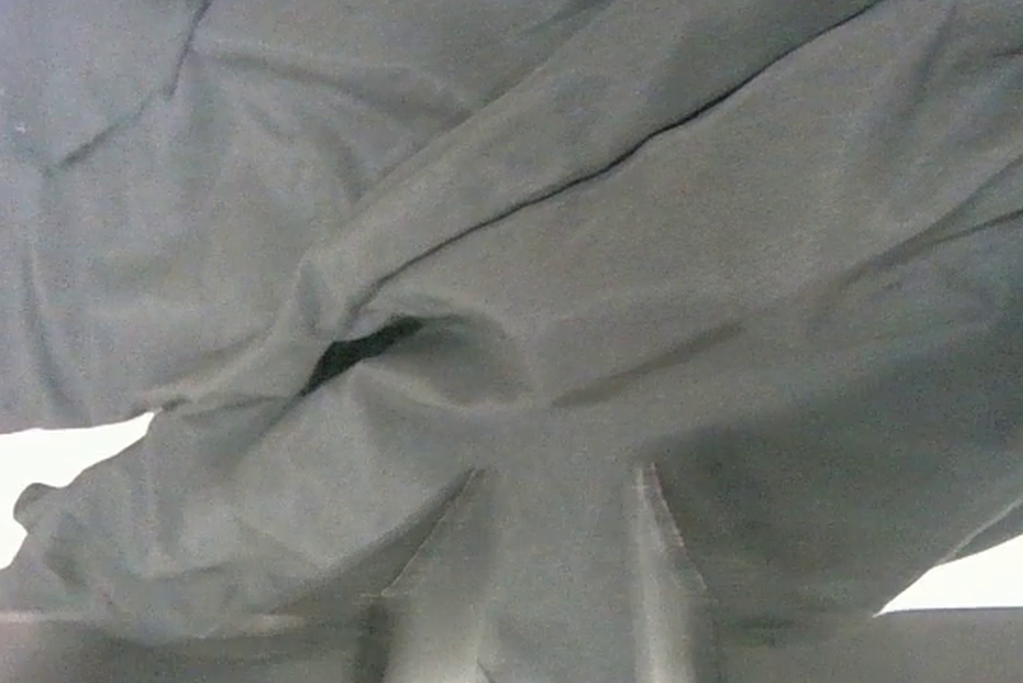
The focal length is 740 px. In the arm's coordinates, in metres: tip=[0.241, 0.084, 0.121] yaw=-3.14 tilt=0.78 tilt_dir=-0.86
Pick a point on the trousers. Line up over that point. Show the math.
Trousers: pixel (644, 212)
Going straight down, the gripper lands at: (693, 386)
Offset right in the image ~ -0.001 m
Offset up in the image ~ 0.048 m
Image right, in the arm's axes = (cos(yaw), sin(yaw)) = (cos(-3.14), sin(-3.14)) = (-1.000, -0.002)
Image up, in the arm's axes = (-sin(yaw), cos(yaw)) = (0.002, -1.000)
Move = offset right * image right + offset up * image up = -0.001 * (-1.000, -0.002) + 0.048 * (0.002, -1.000) = (0.001, -0.048) m
Goal = tip + move = (0.241, 0.084) + (0.001, -0.048) = (0.242, 0.036) m
Distance to move = sqrt(0.001**2 + (-0.048)**2) = 0.048 m
Lined up before the move (within 0.02 m)? 0.048 >= 0.02, so no
